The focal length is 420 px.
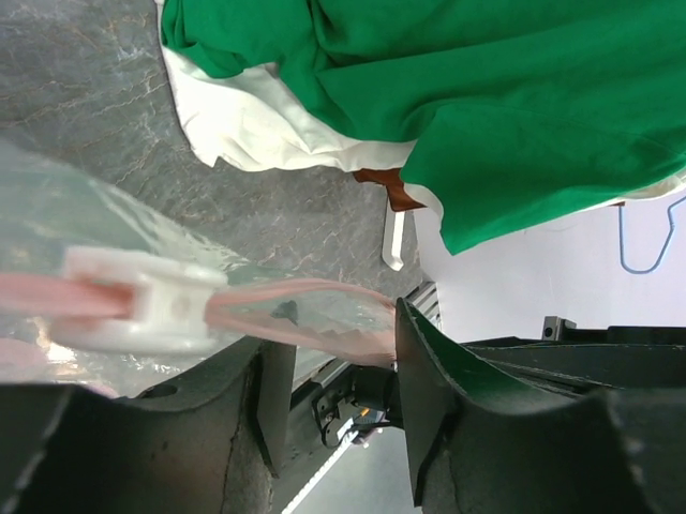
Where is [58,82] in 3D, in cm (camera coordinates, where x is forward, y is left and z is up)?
(31.9, 22.4, 13.5)

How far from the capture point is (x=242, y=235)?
46.8 centimetres

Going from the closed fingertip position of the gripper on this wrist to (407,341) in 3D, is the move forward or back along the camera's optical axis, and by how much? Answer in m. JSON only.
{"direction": "back", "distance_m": 0.038}

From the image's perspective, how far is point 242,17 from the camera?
1.290 feet

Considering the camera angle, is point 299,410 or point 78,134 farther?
point 299,410

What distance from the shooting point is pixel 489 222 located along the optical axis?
32.9 cm

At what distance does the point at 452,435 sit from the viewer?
6.4cm

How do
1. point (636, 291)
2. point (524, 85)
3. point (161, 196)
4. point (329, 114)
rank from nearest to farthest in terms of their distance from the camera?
point (524, 85) < point (161, 196) < point (329, 114) < point (636, 291)

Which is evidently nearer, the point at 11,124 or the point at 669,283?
the point at 11,124

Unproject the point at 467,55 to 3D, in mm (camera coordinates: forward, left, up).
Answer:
(337, -96, 165)

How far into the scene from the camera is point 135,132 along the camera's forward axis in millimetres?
368

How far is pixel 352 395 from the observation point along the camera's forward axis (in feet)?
2.066

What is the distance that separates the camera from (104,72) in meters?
0.345

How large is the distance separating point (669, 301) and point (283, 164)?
605mm

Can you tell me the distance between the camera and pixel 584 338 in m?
0.230

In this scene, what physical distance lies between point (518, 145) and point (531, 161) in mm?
17

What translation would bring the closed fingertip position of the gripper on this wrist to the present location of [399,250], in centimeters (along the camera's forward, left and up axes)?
(56.6, -8.7, 3.4)

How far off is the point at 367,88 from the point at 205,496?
0.397 metres

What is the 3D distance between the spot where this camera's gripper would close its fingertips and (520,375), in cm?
9.4

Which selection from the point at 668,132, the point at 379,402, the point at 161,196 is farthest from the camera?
the point at 379,402

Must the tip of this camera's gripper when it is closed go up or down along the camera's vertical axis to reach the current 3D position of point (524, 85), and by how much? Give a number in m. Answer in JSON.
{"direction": "up", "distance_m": 0.155}

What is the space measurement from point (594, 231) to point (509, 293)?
187 millimetres

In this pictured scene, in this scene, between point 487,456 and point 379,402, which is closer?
point 487,456

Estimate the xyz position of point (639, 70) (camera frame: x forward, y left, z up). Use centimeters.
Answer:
(28.8, -20.1, 13.1)

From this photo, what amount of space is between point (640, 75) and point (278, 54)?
323 millimetres

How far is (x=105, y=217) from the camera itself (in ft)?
1.183

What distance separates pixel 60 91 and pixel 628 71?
41.9cm
